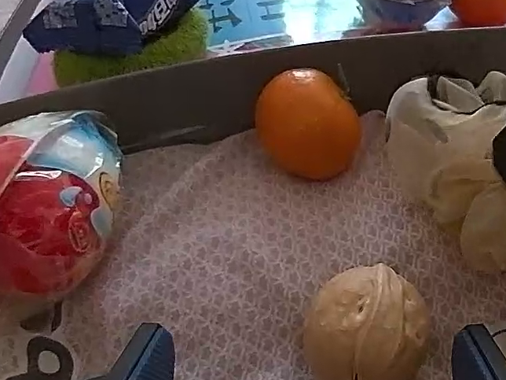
Prompt: the orange at <306, 120> broader than 2in
Write 1 for yes and 0 for no.
Response: 0

Prompt: For this image, determine the depth of the orange at <306, 120>.
Response: 6.0in

Prompt: What distance is the blue snack packet at <113, 13> from the camera at?
Response: 6.5in

